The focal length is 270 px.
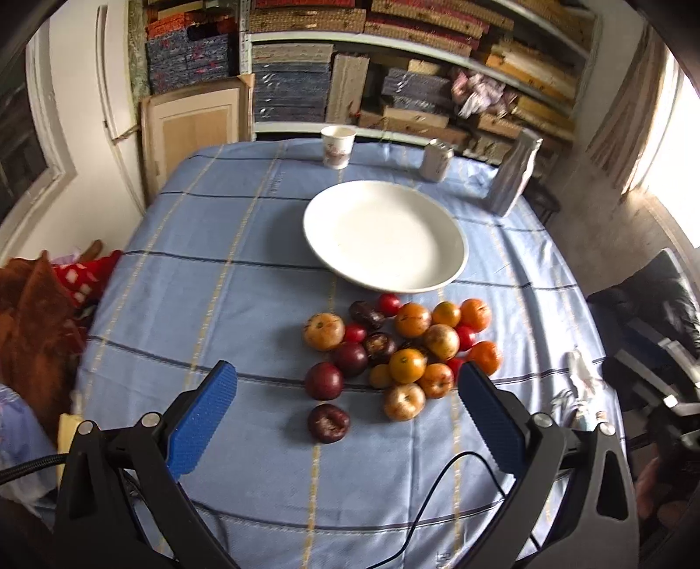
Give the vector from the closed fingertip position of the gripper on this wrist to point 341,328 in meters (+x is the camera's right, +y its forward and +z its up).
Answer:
(-0.005, 0.168, -0.010)

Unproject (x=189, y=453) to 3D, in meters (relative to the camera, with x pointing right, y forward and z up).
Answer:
(-0.050, 0.063, -0.053)

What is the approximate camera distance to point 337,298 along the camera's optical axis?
1.165 feet

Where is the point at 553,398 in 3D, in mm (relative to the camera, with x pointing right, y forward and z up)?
(294, 275, -156)

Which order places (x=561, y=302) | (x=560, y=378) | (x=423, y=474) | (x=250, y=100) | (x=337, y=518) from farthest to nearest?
1. (x=250, y=100)
2. (x=561, y=302)
3. (x=560, y=378)
4. (x=423, y=474)
5. (x=337, y=518)

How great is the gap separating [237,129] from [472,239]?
120.3 centimetres

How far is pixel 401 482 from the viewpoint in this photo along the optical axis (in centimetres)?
22.6

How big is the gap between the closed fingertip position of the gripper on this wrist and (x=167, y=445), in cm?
9.2

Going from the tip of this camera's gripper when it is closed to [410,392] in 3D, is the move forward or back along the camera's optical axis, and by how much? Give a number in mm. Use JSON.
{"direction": "forward", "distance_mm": 131}

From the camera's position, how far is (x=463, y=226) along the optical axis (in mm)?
486

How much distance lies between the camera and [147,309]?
303mm

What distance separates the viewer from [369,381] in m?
0.285

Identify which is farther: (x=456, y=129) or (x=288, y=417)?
(x=456, y=129)

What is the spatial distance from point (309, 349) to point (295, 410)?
75 millimetres

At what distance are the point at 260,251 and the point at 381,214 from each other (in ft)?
0.711

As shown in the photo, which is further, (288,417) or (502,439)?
(288,417)

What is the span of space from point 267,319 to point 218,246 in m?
0.159

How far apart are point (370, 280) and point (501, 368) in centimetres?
22.2

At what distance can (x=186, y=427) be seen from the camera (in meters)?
0.065

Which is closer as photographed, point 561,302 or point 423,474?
point 423,474

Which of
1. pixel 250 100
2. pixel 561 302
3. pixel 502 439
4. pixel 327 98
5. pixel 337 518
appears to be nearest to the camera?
pixel 502 439

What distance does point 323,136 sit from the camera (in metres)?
0.502

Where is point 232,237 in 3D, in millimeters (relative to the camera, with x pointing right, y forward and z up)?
(-182, 402, 82)

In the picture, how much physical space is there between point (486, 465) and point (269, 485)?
9.57 inches

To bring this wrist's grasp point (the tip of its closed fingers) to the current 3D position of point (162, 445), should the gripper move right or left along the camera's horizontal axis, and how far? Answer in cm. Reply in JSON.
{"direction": "left", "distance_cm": 5.4}

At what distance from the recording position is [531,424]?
0.062 m

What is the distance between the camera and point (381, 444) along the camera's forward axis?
25.1 centimetres
